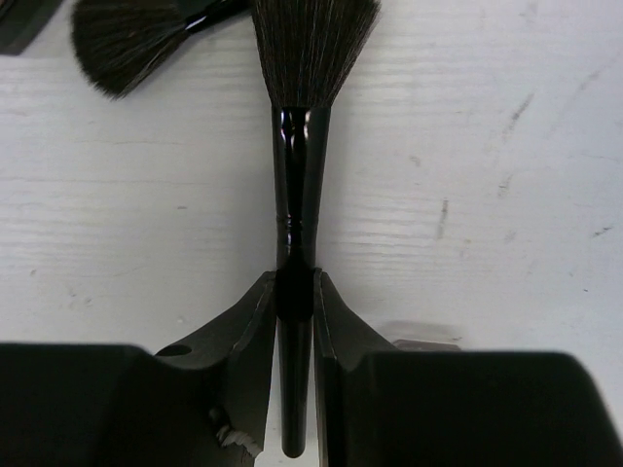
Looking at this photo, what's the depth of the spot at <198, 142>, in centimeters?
13.1
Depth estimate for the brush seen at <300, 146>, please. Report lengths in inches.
4.7
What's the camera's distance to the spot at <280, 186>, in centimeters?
12.5
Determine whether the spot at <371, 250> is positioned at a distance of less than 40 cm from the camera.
yes
